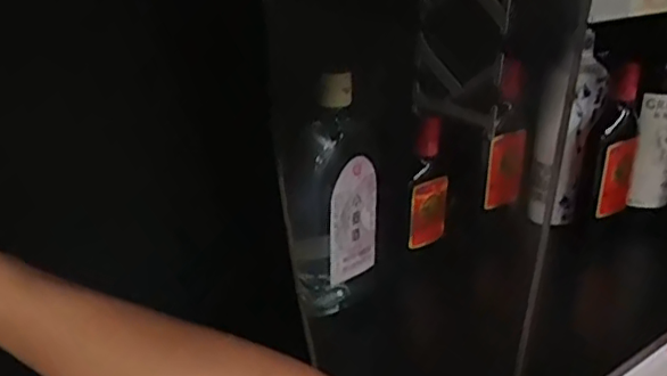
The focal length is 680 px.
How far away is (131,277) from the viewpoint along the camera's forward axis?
75.0 cm

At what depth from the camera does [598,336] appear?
2.956 feet

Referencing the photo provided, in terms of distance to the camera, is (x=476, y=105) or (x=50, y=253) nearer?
(x=476, y=105)

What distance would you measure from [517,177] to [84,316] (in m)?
0.502

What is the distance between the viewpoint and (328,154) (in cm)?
59.9

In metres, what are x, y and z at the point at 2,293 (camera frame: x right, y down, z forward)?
(-0.165, 0.052, 0.340)

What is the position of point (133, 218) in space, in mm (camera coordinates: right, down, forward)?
(-211, 32, 720)

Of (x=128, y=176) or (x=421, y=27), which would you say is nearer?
(x=421, y=27)

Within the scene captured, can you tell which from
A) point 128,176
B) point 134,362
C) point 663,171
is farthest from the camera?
point 663,171

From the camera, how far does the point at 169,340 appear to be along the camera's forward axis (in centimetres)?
34.2

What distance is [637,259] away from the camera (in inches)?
30.30

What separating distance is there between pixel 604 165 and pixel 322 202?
317mm

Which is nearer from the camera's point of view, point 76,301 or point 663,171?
point 76,301

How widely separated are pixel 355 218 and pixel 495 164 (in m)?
0.204

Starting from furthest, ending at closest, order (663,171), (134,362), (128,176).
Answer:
(663,171) > (128,176) > (134,362)

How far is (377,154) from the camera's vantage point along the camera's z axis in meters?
0.629

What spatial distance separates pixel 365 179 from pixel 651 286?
1.352 ft

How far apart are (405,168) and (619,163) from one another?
0.785ft

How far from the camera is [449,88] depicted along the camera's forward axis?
347 millimetres

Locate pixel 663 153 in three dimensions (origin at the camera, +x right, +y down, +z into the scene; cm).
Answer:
(37.1, -3.9, 76.9)

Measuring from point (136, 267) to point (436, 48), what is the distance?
50.0cm

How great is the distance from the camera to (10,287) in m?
0.341

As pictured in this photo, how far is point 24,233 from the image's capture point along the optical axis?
761 millimetres
